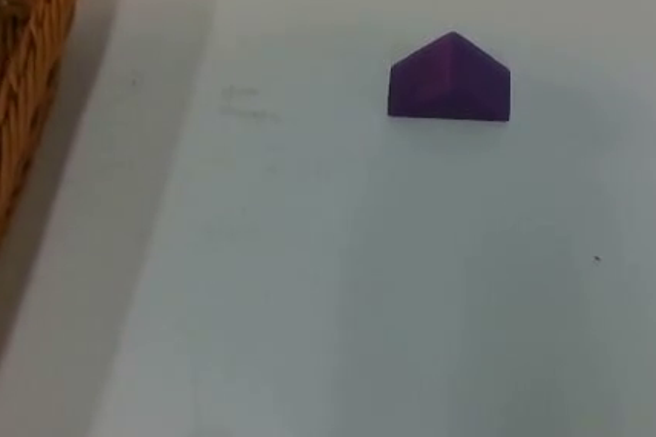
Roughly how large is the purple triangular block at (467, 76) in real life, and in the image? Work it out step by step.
True size ≈ 5.9 cm
Edges: (389, 73), (510, 79)
Apparent size = √((510 - 389)² + (79 - 73)²) = 121 px
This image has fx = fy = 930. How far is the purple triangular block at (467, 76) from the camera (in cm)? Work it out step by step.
Distance = focal length · true size / apparent size = 930 · 5.9 / 121 = 45.3 cm
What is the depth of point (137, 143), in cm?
45.1
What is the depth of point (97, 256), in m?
0.429
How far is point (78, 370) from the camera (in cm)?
40.9
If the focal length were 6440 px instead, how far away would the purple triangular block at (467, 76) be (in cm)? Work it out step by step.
Distance = focal length · true size / apparent size = 6440 · 5.9 / 121 = 314.0 cm
